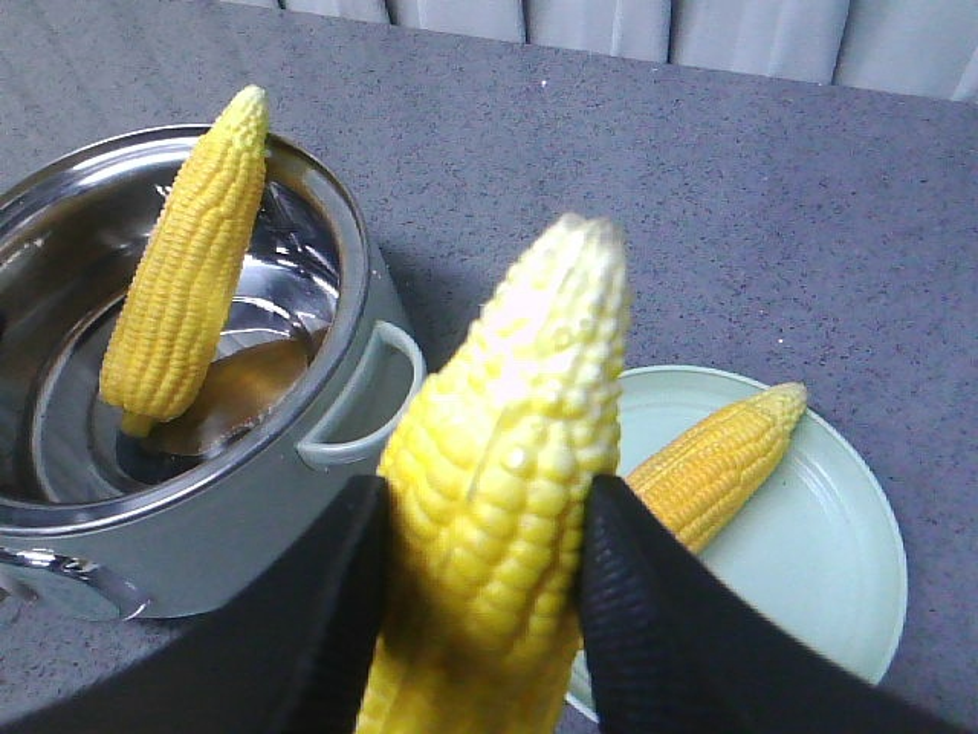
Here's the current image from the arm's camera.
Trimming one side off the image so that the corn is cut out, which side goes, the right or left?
left
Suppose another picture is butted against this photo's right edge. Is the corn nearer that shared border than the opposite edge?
no
